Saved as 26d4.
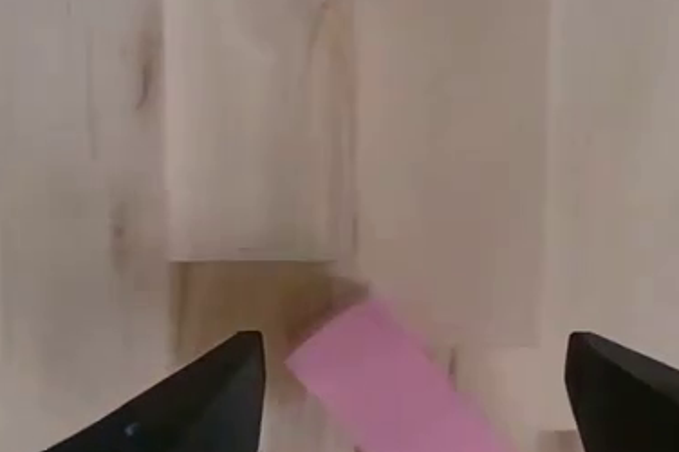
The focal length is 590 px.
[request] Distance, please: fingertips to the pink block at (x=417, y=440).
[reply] ~1.4 inches
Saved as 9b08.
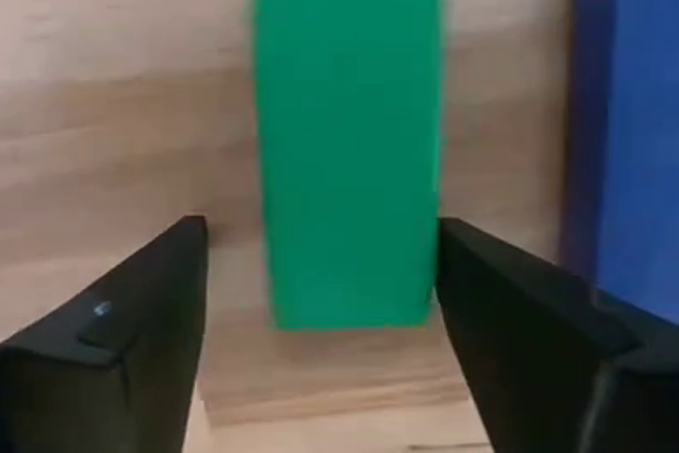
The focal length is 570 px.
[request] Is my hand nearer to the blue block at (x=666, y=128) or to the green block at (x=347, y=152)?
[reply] the green block
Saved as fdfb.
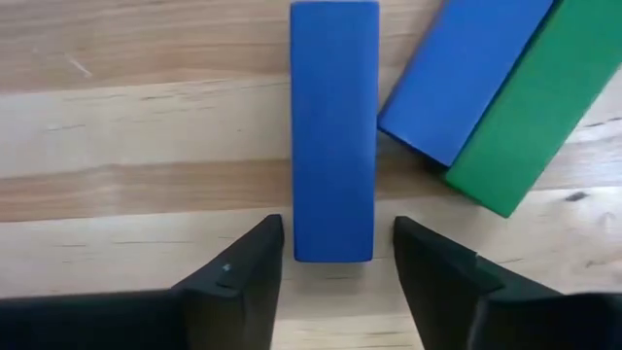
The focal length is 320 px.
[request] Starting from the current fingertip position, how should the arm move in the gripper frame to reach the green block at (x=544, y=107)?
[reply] right: 2.1 inches / up: 1.7 inches / back: 0.3 inches
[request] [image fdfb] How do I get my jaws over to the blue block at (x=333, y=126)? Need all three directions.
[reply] left: 0.2 inches / up: 1.5 inches / back: 0.5 inches
